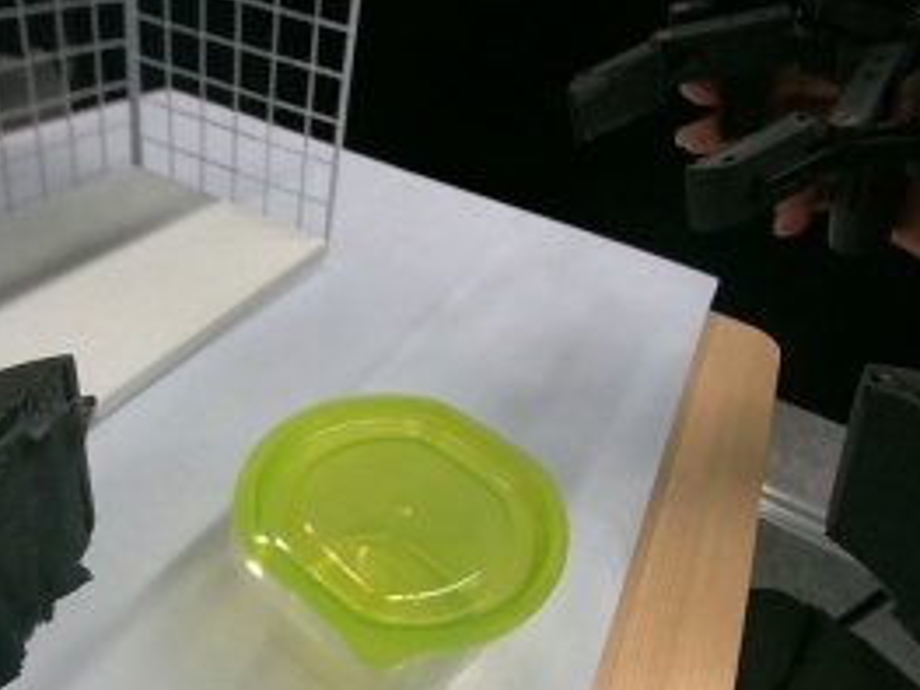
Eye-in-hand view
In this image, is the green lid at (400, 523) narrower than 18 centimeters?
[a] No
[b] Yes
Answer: b
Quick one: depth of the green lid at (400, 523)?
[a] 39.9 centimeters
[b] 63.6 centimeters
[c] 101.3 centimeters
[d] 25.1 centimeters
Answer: d
